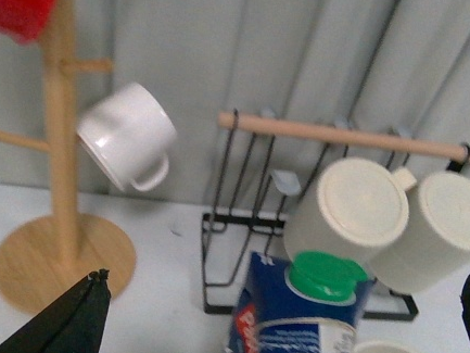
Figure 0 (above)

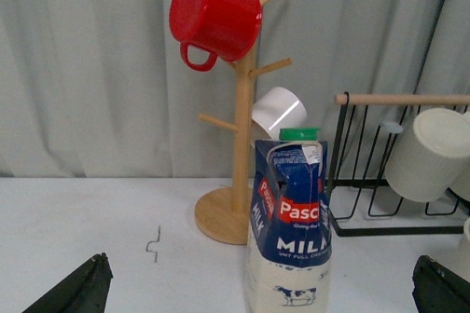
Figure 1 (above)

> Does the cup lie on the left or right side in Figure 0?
left
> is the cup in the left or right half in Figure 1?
right
